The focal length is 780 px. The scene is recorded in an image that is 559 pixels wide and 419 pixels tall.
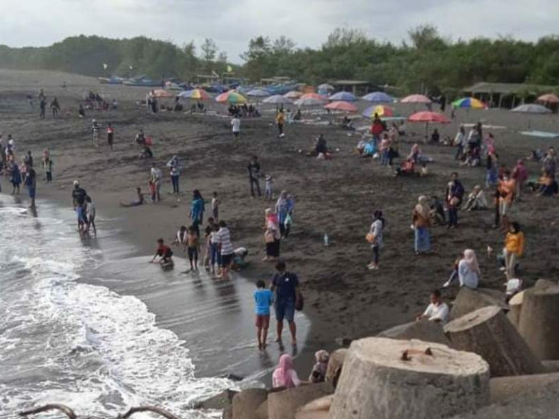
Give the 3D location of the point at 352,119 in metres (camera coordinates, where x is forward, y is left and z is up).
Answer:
(41.41, -3.85, 4.79)

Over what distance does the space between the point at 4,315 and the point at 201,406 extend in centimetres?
613

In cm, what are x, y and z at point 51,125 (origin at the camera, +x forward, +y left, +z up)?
(4302, 1272, 469)

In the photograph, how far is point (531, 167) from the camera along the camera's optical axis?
84.5 ft

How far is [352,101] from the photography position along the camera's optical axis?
138 feet

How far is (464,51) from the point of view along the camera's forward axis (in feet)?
193

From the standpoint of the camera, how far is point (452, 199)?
17.1 metres

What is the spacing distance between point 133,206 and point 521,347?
1752cm

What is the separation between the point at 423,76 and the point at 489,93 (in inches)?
358

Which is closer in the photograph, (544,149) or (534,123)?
(544,149)

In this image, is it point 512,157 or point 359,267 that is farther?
point 512,157

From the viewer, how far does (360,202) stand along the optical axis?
809 inches

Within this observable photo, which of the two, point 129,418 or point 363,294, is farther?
point 363,294

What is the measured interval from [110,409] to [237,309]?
4121mm

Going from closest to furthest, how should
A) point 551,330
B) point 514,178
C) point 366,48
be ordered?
point 551,330
point 514,178
point 366,48

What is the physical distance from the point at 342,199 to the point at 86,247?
22.6ft

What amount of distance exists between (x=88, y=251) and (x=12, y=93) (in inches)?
2087

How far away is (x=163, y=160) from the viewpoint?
30.1 m

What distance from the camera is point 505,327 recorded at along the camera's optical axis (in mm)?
6834

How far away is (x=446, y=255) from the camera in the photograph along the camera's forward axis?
15424mm

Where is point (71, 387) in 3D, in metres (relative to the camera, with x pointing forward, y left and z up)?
(10.82, 2.90, -2.49)

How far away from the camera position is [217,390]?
10.5 metres

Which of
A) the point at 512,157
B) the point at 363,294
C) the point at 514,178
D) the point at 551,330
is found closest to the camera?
the point at 551,330
